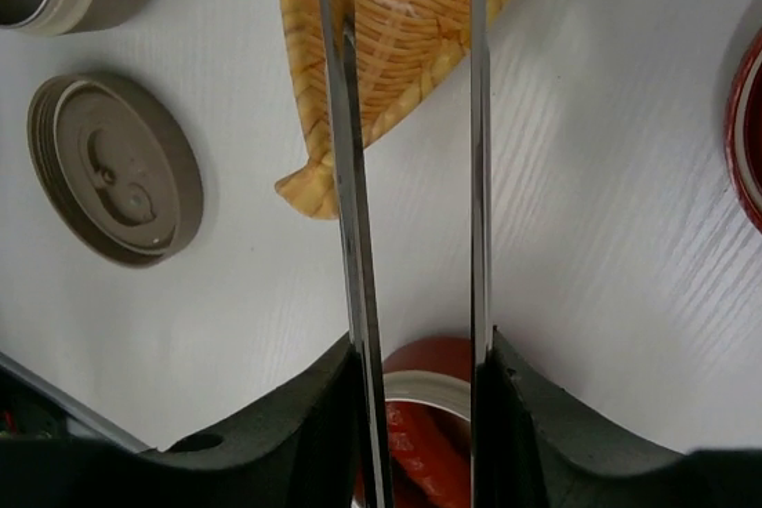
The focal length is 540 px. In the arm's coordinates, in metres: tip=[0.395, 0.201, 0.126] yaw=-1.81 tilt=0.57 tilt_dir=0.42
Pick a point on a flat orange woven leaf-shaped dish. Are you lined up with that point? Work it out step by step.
Flat orange woven leaf-shaped dish: at (409, 20)
Where the gripper would land: (515, 208)
Gap right in the image: about -0.046 m
Gap up in the image: about 0.077 m
Image right, in the arm's axes = (cos(yaw), sin(yaw)) = (cos(-1.81), sin(-1.81)) = (-0.237, -0.972)
Image up, in the arm's axes = (-sin(yaw), cos(yaw)) = (0.972, -0.237)
Move = gap right * image right + gap up * image up = -0.046 * (-0.237, -0.972) + 0.077 * (0.972, -0.237) = (0.086, 0.026) m
Target = tip + move = (0.395, 0.201) + (0.086, 0.026) = (0.481, 0.227) m
Length of the move = sqrt(0.086^2 + 0.026^2) = 0.090 m
Lined up (within 0.02 m)? 0.090 >= 0.02, so no
